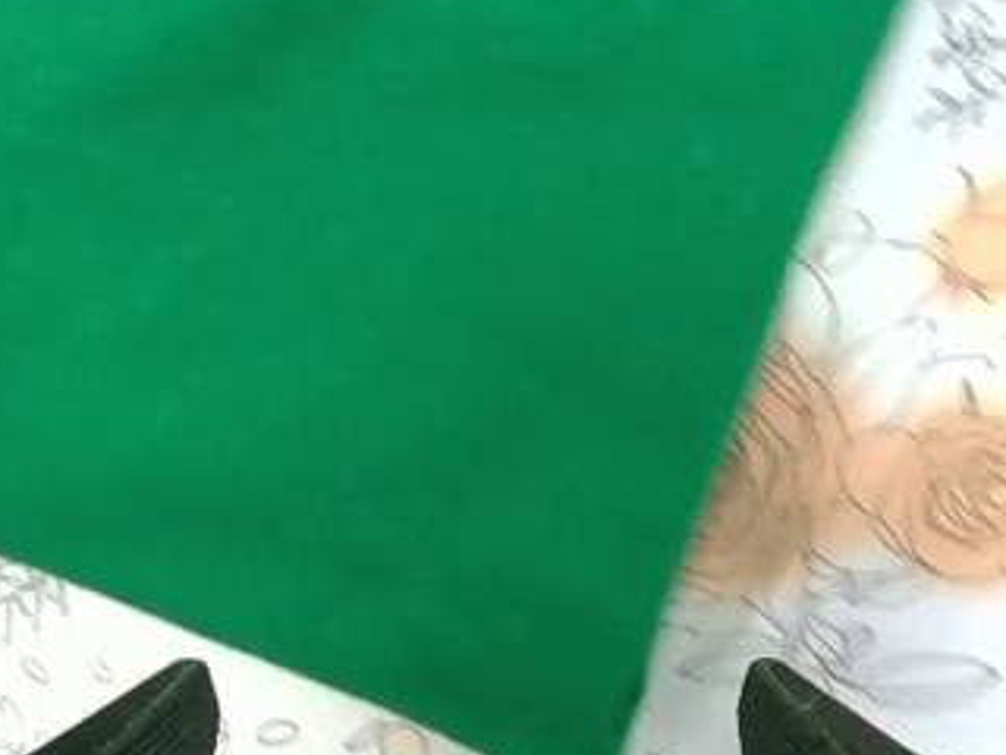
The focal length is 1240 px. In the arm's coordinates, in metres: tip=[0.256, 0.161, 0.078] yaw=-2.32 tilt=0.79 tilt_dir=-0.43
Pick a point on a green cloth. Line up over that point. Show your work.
Green cloth: at (243, 187)
Spot straight below the gripper: (584, 603)
Offset right in the image ≈ -0.058 m
Offset up in the image ≈ 0.069 m
Image right, in the arm's axes = (cos(yaw), sin(yaw)) = (cos(-2.32), sin(-2.32)) = (-0.681, -0.732)
Image up, in the arm's axes = (-sin(yaw), cos(yaw)) = (0.732, -0.681)
Move = offset right · image right + offset up · image up = -0.058 · (-0.681, -0.732) + 0.069 · (0.732, -0.681) = (0.090, -0.005) m
Target = tip + move = (0.256, 0.161) + (0.090, -0.005) = (0.346, 0.156) m
Length of the move = √(0.090² + (-0.005)²) = 0.090 m
Lined up before the move (within 0.02 m)? 0.090 ≥ 0.02, so no
